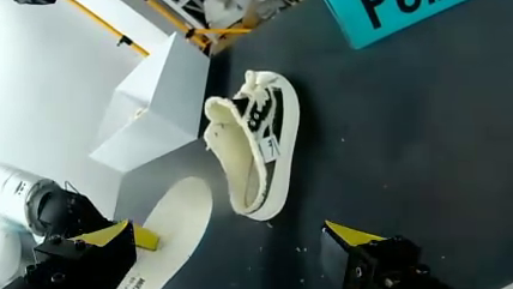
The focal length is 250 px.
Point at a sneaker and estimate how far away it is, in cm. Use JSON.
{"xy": [249, 134], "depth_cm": 33.3}
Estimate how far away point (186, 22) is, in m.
2.452
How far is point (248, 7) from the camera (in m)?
2.119
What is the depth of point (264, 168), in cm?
33.8
